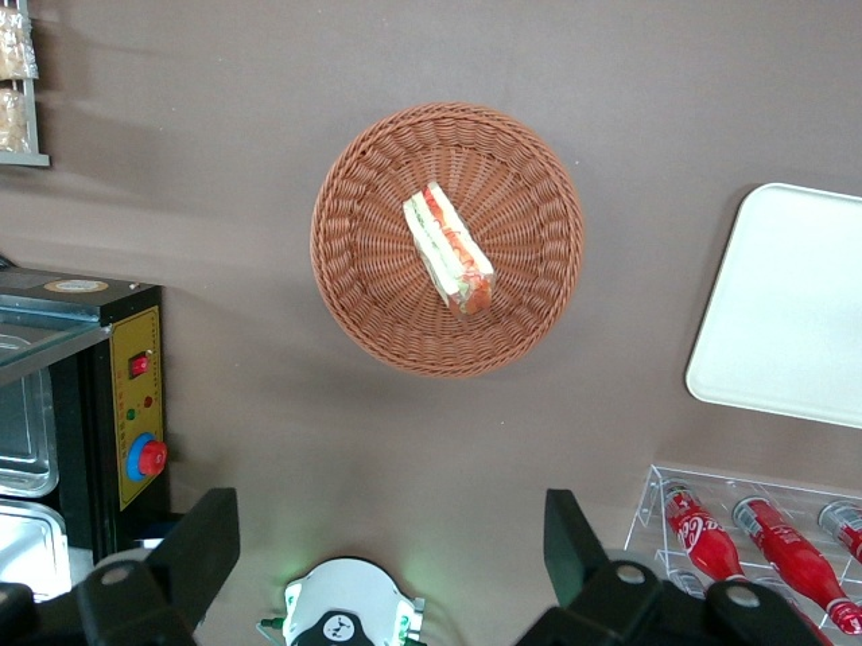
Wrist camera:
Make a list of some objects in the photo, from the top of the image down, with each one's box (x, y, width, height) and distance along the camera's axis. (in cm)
round wicker basket: [311, 102, 272, 275]; 58.5 cm
packaged bread: [403, 182, 91, 137]; 49.2 cm
white tray: [687, 183, 175, 245]; 62.3 cm
red soda bottle: [663, 479, 83, 101]; 56.8 cm
red soda bottle: [733, 497, 129, 138]; 58.5 cm
white tray: [0, 499, 71, 103]; 60.0 cm

